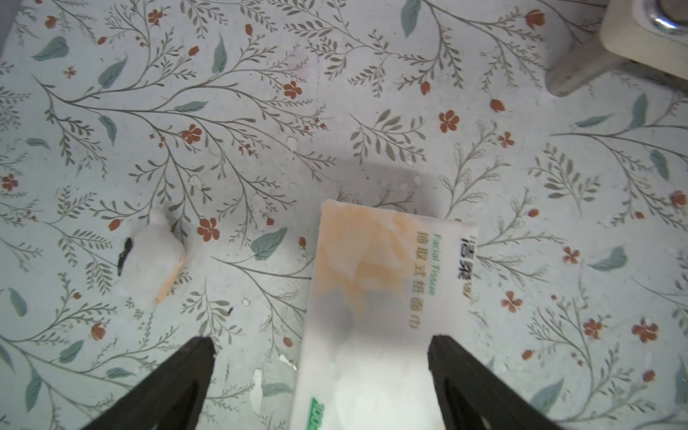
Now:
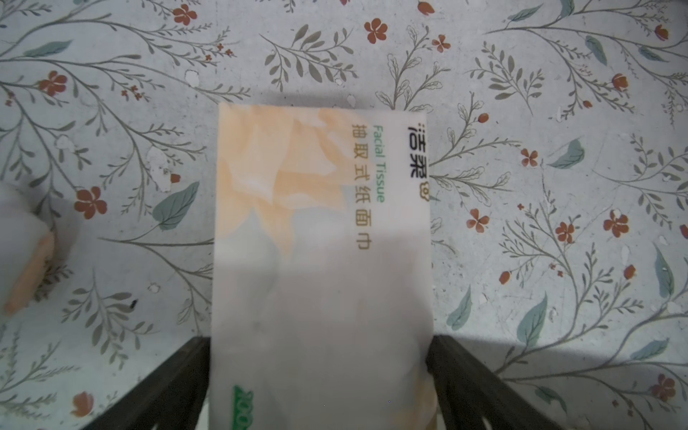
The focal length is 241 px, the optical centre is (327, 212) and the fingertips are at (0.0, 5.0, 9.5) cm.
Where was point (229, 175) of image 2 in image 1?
[325, 255]
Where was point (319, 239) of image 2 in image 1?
[382, 313]
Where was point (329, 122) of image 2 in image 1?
[400, 226]
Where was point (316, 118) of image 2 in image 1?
[392, 222]
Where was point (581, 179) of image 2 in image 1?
[618, 284]
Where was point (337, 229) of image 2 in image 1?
[396, 309]
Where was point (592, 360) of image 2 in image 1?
out of view
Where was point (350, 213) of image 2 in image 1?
[407, 299]
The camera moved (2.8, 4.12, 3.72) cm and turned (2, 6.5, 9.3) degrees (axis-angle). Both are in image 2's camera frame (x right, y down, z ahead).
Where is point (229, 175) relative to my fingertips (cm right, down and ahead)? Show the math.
In image 1: (325, 255)
Lens distortion: small
Corrected for the turn = (325, 255) rotated by (-2, -6.5, -9.3) degrees = (305, 266)
Parallax in y = 266 − 175 = 91 px
Pixels from centre = 266 − 212 = 54 px
Depth = (focal length × move down − pixels from centre × move ahead) ÷ parallax = (241 × 4.12 − 54 × 3.72) ÷ 91 = (992.92 − 200.88) ÷ 91 = 792.04 ÷ 91 = 8.7 cm
Right of the camera = (x − centre x) × depth ÷ focal length = (229 − 327) × 8.7 ÷ 241 = -3.5 cm
Down from the camera = (y − centre y) × depth ÷ focal length = (175 − 212) × 8.7 ÷ 241 = -1.3 cm
Offset = (right, down, depth) − fingertips = (-3.5, -1.3, 8.7) − (0.0, 5.0, 9.5) = (-3.5, -6.3, -0.8) cm
Between the fingers? no
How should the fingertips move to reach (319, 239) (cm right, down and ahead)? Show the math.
In image 1: (382, 313)
Lens distortion: small, but non-square pixels can throw off triangulation
Depth ≈ 9.5 cm
Right of the camera = (x − centre x) × depth ÷ focal length = (319 − 327) × 9.5 ÷ 241 = -0.3 cm
Down from the camera = (y − centre y) × depth ÷ focal length = (239 − 212) × 9.5 ÷ 241 = 1.1 cm
Offset = (right, down, depth) − fingertips = (-0.3, 1.1, 9.5) − (0.0, 5.0, 9.5) = (-0.3, -3.9, 0.0) cm
Between the fingers? no
